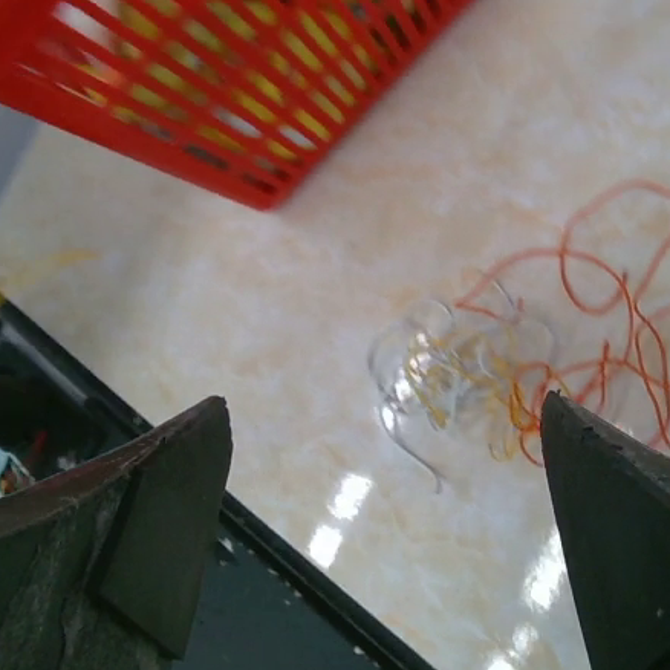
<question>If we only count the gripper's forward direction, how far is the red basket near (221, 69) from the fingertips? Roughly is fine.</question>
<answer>Around 25 cm to go.</answer>
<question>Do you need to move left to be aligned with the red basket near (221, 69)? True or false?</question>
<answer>True</answer>
